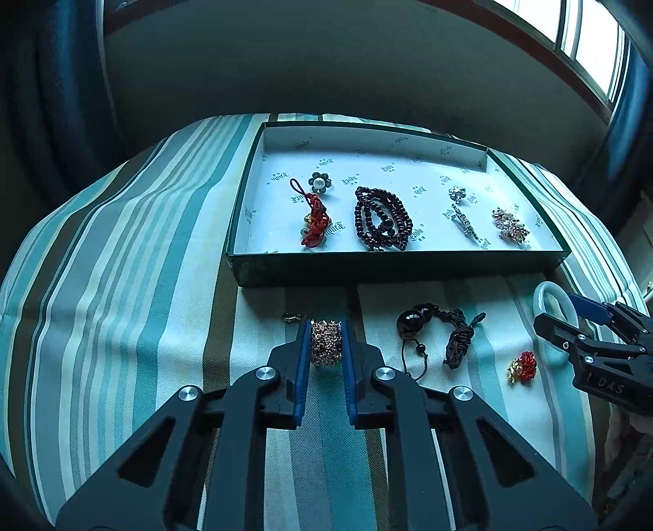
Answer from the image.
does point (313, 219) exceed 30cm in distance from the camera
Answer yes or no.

no

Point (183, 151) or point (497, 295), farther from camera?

Farther: point (183, 151)

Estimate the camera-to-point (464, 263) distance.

I'd say 16.3cm.

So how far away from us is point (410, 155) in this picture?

About 30.2cm.

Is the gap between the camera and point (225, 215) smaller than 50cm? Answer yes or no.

yes

